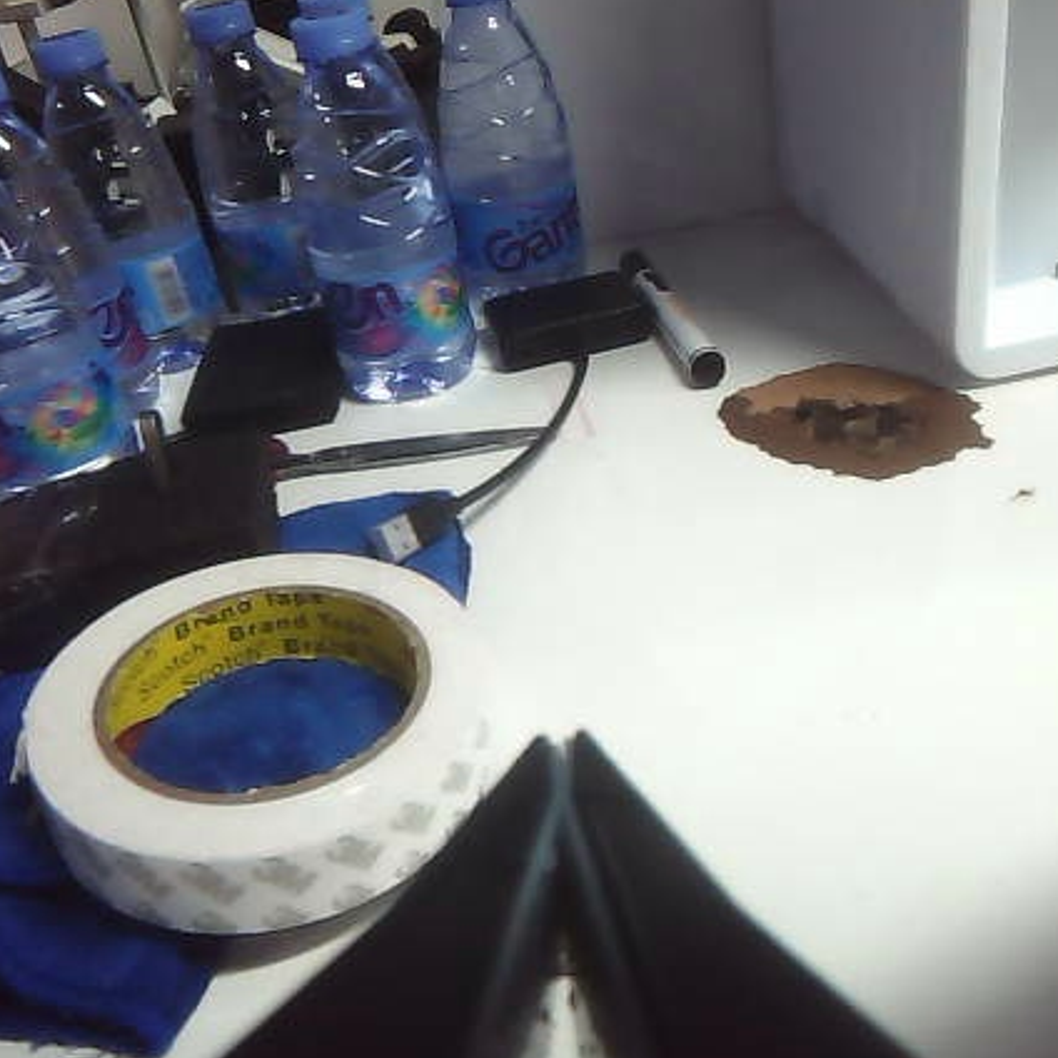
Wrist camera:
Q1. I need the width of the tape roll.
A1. 110 mm

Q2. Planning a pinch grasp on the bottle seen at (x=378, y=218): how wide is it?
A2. 60 mm

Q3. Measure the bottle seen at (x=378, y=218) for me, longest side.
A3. 161 mm

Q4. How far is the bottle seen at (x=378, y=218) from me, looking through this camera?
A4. 483 mm

